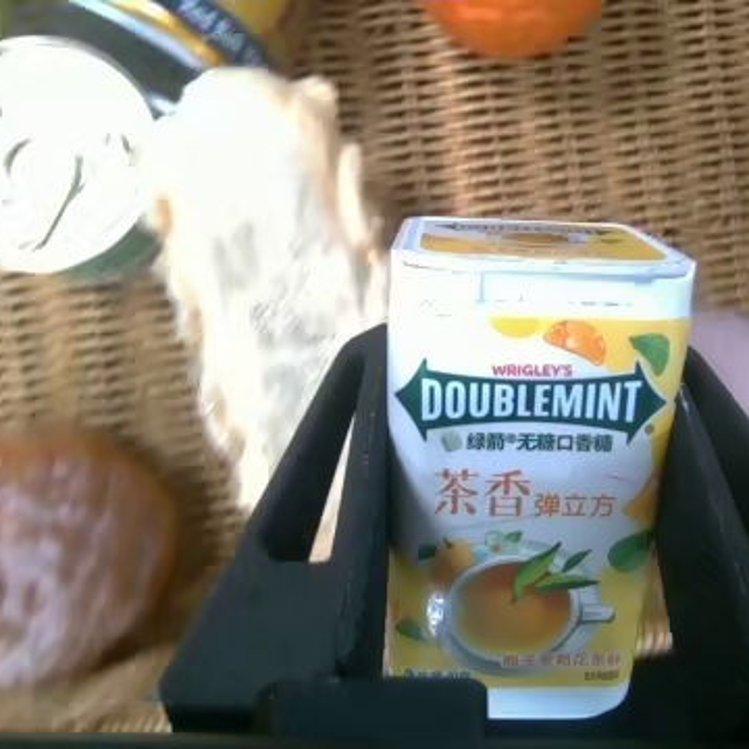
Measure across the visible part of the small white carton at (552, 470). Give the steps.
Physical size: about 4.3 cm
Edges: (396, 464), (660, 475)
Apparent size = sqrt((660 - 396)^2 + (475 - 464)^2) = 264 px
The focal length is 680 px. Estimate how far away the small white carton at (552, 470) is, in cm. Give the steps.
Depth = focal length * physical size / apparent size = 680 * 4.3 / 264 = 11.1 cm
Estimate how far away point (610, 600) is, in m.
0.12
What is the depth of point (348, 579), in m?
0.08
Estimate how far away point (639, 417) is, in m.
0.11
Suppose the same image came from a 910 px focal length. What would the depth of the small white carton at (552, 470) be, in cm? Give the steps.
Depth = focal length * physical size / apparent size = 910 * 4.3 / 264 = 14.8 cm
